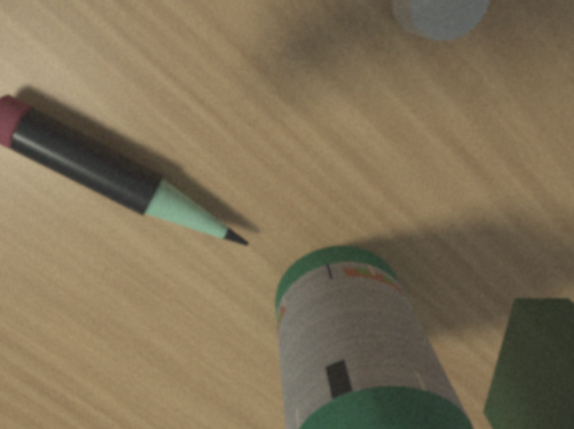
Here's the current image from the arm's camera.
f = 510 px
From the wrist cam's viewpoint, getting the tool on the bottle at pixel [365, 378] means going down.
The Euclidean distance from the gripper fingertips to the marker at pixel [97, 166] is 12.4 cm.
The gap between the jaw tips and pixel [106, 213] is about 14.5 cm.
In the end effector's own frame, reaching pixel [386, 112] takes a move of 6.7 cm right, 1.1 cm up and 13.2 cm forward.
